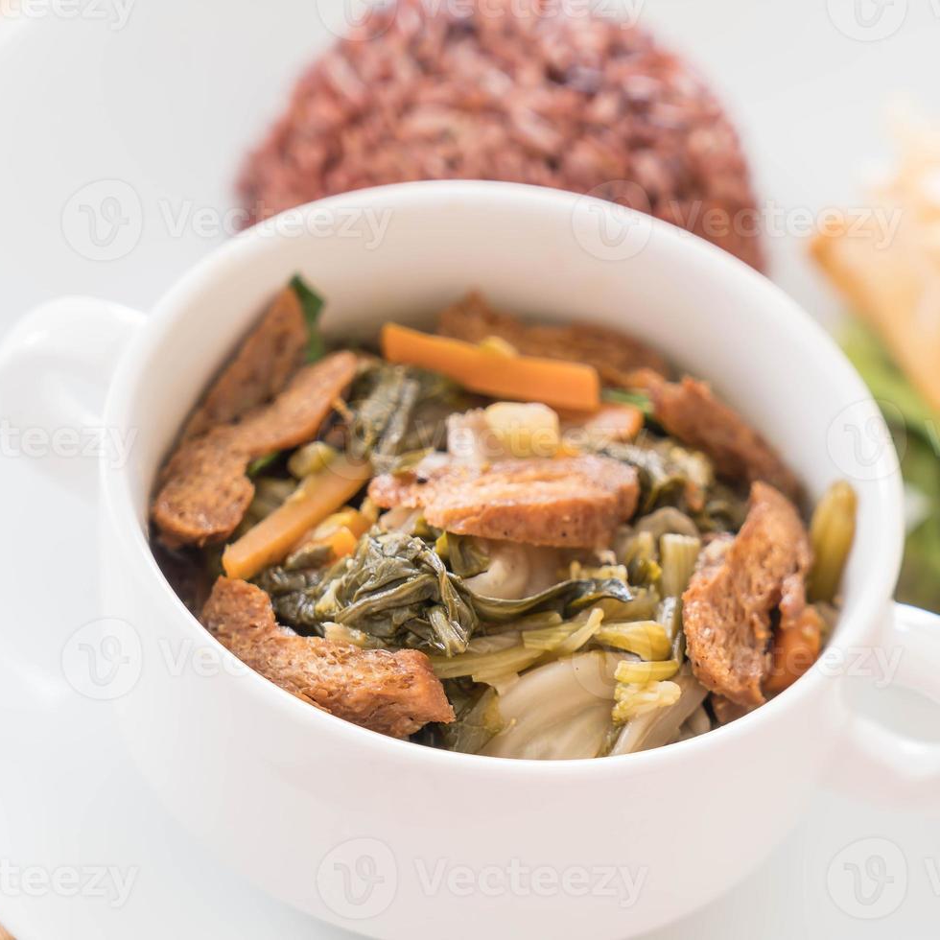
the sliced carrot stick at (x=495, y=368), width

0.006 m

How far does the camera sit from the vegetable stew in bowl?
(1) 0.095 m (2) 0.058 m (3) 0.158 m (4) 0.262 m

(4) 0.262 m

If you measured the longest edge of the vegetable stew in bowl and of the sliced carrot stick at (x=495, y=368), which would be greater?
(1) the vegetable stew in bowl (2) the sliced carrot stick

(1) the vegetable stew in bowl

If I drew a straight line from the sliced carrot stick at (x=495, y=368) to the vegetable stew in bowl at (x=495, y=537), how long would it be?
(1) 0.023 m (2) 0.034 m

(2) 0.034 m

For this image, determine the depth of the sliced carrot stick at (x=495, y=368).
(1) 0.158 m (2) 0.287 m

(2) 0.287 m

